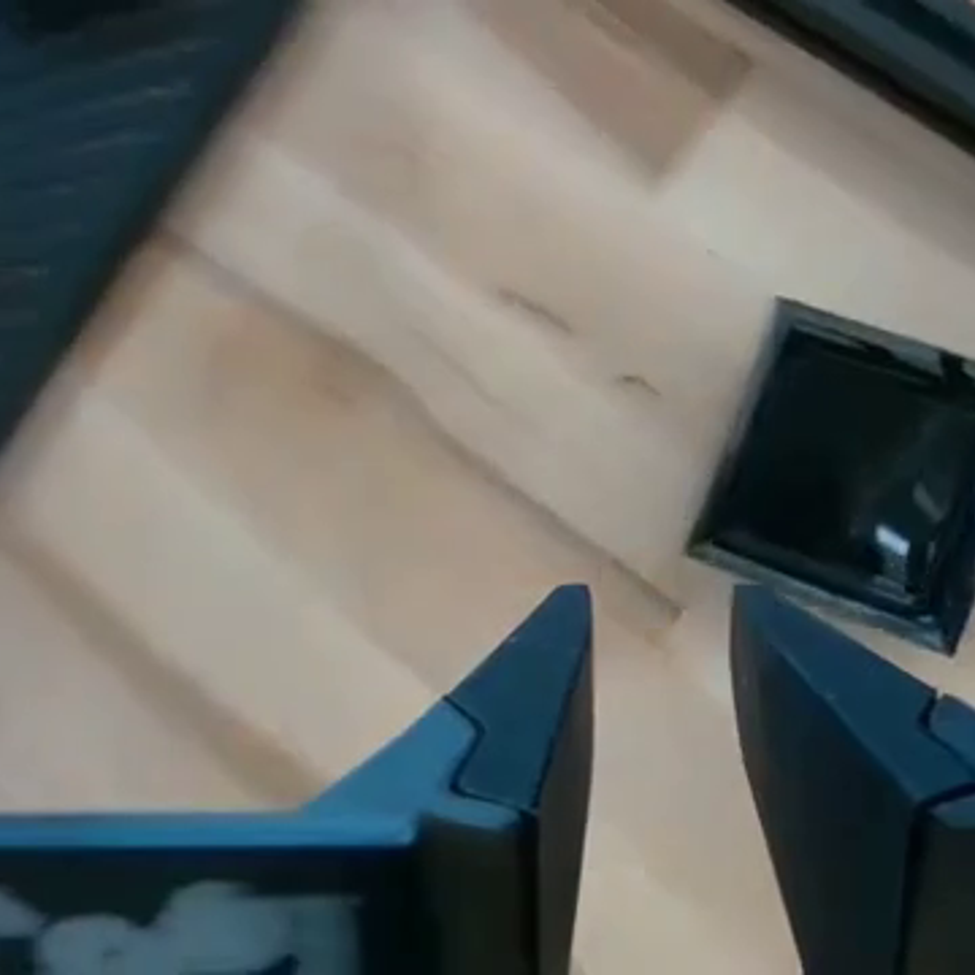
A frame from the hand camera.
**If the left and right halves of the photo were swapped, would the glossy black square dish @ (857, 505) end up in the right half?**
no

**Turning the camera which way, right or left, would fail to move the glossy black square dish @ (857, 505) toward the centre of the frame?**
left

